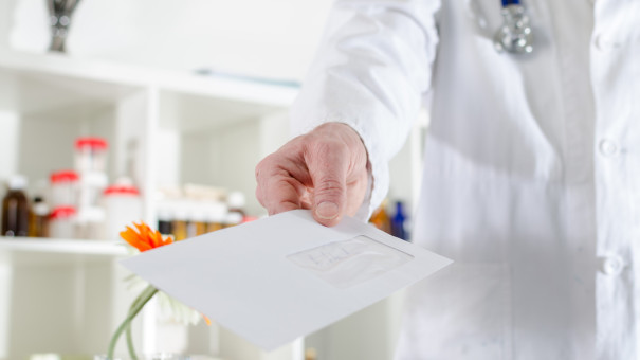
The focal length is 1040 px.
The longest visible dimension of the white envelope is twenty-seven centimetres.
Measured from the camera, the white envelope is eighty-eight centimetres away.
